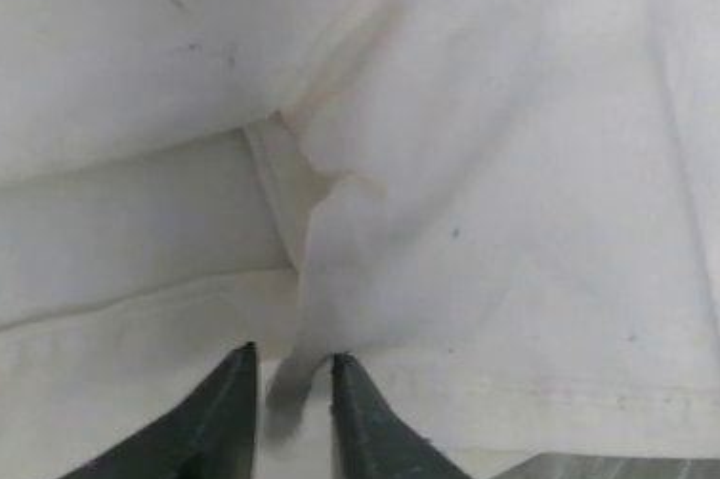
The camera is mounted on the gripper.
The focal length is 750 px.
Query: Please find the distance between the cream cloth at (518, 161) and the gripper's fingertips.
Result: Something like 8cm.
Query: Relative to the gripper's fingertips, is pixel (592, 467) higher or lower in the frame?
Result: Pixel (592, 467) is lower in the frame.
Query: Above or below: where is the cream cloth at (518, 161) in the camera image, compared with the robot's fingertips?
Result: The cream cloth at (518, 161) appears above the robot's fingertips in the camera image.
